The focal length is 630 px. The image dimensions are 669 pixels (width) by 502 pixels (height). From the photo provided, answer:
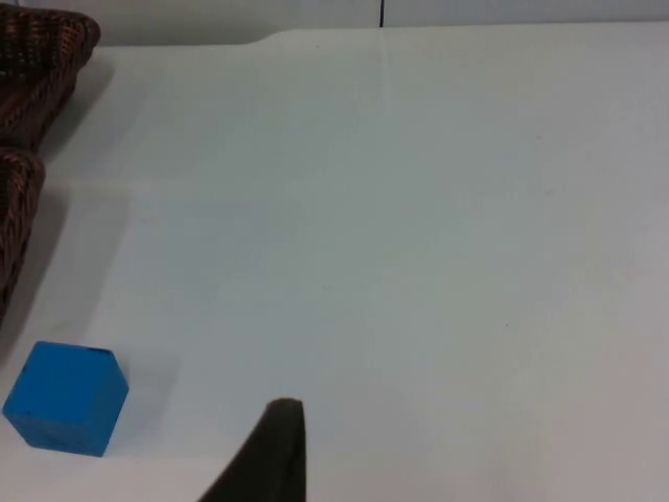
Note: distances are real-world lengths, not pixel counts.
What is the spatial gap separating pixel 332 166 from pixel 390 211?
75 mm

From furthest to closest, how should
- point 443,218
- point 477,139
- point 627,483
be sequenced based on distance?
point 477,139
point 443,218
point 627,483

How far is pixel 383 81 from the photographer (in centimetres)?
66.0

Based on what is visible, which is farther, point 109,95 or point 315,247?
point 109,95

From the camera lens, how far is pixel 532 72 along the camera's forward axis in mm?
667

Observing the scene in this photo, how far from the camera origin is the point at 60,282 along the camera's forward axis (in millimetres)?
493

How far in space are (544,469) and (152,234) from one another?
34.2 cm

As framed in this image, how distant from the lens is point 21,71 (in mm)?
645

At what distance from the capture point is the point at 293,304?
0.478 meters

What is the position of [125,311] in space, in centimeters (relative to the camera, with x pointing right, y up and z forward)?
(-15.4, -3.1, 47.5)

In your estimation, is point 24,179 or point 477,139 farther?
point 477,139

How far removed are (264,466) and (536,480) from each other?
1.140 ft

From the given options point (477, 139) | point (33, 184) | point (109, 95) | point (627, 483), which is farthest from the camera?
point (109, 95)

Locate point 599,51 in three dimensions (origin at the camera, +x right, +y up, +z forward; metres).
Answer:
(0.286, 0.234, 0.692)

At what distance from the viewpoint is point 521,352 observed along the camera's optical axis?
45.0cm

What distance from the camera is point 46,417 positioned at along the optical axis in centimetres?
37.1

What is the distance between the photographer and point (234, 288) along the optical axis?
48.9 cm

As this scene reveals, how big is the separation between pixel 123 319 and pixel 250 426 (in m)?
0.131

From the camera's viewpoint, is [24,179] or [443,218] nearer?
[24,179]

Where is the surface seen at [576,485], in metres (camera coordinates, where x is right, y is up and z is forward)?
(0.147, -0.131, 0.390)

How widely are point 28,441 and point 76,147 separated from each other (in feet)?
0.968

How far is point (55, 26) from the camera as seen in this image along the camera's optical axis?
61.5cm

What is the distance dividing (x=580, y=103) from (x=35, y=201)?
50.3 cm
